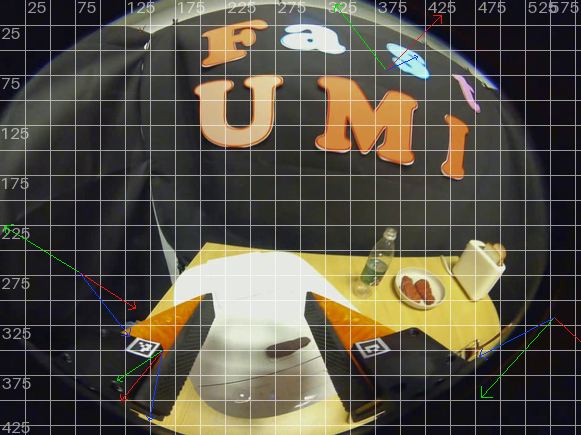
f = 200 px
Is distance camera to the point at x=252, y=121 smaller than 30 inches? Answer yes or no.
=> Yes.
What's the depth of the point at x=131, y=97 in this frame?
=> 16.4 inches.
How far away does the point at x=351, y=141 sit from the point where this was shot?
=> 20.7 inches.
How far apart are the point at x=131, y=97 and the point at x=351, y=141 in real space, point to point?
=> 33.6 inches.
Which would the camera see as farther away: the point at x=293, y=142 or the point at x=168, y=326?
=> The point at x=293, y=142.
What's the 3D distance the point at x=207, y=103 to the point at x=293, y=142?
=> 12.6 inches.
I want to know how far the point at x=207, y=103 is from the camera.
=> 18.9 inches.
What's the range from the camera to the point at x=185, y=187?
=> 26.2 inches.
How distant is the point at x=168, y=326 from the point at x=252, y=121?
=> 23.3 inches.
